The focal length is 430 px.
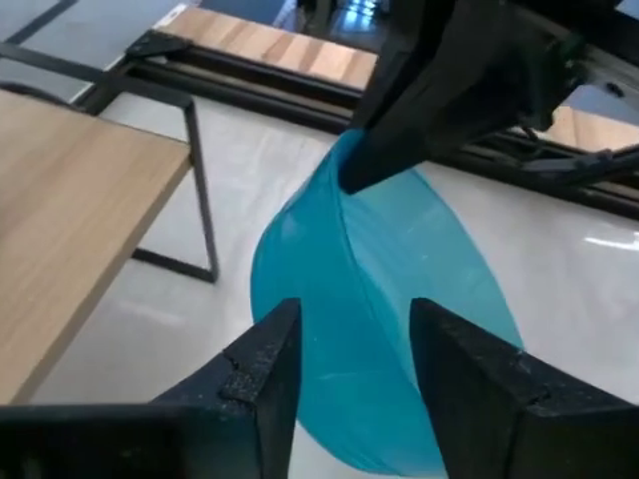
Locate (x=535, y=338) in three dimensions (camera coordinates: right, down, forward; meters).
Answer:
(0.183, 0.084, 0.362)

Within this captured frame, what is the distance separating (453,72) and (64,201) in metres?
0.183

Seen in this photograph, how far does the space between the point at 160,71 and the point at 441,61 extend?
1.484ft

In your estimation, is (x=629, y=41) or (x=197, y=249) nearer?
(x=629, y=41)

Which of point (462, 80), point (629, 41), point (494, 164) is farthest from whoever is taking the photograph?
point (494, 164)

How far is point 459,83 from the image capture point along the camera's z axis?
14.7 cm

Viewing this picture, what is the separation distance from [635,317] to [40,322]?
453 millimetres

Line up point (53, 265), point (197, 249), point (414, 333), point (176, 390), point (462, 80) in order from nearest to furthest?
1. point (176, 390)
2. point (414, 333)
3. point (462, 80)
4. point (53, 265)
5. point (197, 249)

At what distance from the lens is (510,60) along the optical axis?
0.461 ft

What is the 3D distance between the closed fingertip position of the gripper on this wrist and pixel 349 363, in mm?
21

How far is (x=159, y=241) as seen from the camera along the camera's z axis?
38.2cm

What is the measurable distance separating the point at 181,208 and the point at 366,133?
11.11 inches

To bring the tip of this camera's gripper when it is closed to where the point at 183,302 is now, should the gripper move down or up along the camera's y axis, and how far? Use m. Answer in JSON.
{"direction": "down", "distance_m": 0.031}

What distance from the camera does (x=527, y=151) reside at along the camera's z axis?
0.472 m

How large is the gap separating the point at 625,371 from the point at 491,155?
9.47 inches

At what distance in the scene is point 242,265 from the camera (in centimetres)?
37.6

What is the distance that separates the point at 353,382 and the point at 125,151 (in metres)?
0.179

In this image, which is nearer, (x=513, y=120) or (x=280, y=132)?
(x=513, y=120)

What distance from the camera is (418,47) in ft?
0.520

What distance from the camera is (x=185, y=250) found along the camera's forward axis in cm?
38.0

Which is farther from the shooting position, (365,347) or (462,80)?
(462,80)

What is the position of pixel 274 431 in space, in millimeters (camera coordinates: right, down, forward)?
(-7, 32, 72)

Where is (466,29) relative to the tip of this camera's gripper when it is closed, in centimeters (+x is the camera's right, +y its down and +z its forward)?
(4.0, -9.1, 3.5)

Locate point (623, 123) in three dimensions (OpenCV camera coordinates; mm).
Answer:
(362, -139, 510)

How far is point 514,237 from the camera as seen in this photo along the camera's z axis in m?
0.426

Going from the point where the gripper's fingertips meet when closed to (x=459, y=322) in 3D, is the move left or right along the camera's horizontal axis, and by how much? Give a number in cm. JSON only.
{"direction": "right", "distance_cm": 2.0}

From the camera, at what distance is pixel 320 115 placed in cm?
49.2
